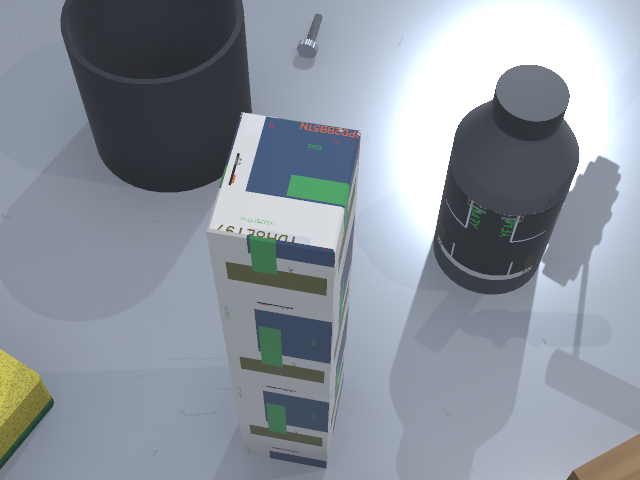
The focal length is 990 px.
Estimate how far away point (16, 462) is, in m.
0.444
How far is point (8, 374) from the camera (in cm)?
43.3
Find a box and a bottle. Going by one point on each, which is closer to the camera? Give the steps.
Box: at (286, 279), depth: about 30.0 cm
Bottle: at (506, 182), depth: about 41.6 cm
Comparison: 30.0 < 41.6
Closer: box
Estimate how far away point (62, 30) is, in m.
0.463
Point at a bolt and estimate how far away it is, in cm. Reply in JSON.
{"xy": [309, 43], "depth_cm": 56.1}
